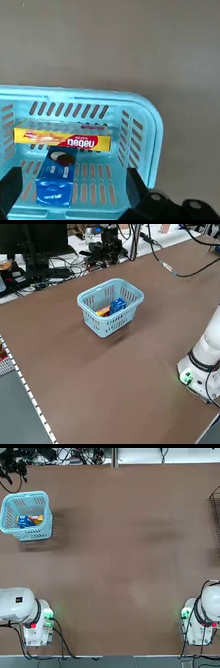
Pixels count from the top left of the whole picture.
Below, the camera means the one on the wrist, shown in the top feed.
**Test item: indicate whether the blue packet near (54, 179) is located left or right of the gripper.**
Left.

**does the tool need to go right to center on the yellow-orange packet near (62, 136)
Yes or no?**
No.

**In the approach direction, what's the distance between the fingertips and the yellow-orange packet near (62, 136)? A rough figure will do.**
About 8 inches.

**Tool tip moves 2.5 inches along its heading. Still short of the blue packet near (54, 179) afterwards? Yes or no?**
Yes.

